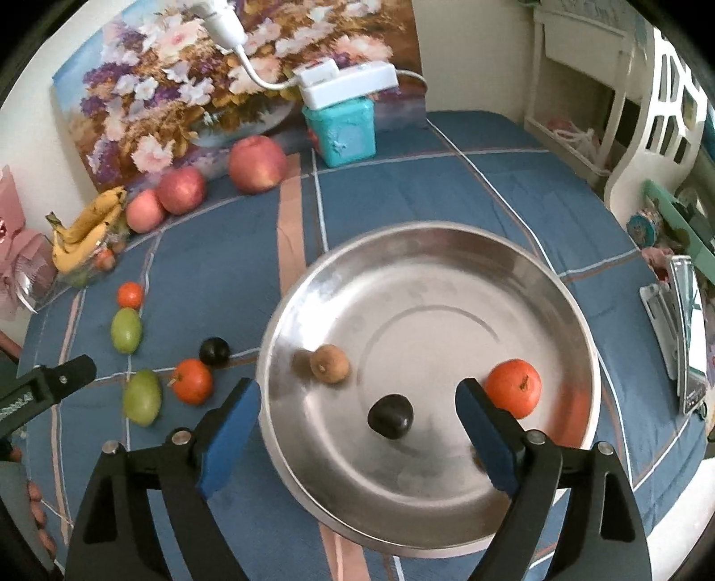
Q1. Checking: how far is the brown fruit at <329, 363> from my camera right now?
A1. 17.7 centimetres

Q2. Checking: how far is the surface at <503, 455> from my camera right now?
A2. 6.4 centimetres

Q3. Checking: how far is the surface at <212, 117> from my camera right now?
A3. 29.4 centimetres

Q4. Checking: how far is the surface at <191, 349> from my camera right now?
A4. 21.9 centimetres

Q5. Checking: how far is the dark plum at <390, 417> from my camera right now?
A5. 15.5 centimetres

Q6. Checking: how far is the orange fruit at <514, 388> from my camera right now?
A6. 14.2 centimetres

